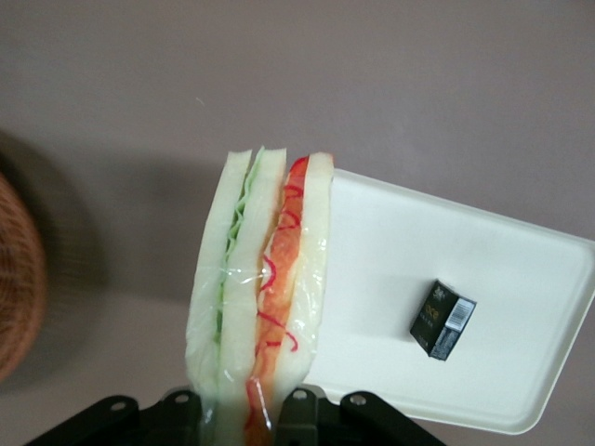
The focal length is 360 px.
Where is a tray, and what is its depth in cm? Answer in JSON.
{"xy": [400, 239], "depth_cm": 40.6}
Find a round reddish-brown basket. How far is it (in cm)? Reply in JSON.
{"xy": [23, 279], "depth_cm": 33.1}
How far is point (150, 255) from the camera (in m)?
0.383
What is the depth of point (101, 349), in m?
0.396
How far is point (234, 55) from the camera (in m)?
0.354
